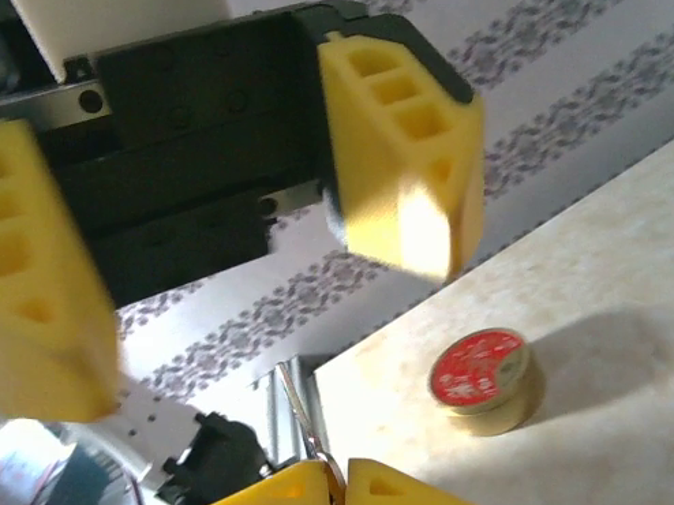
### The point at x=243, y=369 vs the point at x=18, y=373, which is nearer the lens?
The point at x=18, y=373

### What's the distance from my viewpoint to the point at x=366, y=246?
139 mm

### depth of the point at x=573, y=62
703 mm

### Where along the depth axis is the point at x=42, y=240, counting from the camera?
93 mm

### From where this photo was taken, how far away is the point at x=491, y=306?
614 mm

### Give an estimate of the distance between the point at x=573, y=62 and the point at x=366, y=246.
681 mm

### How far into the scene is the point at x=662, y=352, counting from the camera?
432 mm

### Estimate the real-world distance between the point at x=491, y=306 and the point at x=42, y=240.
572 mm

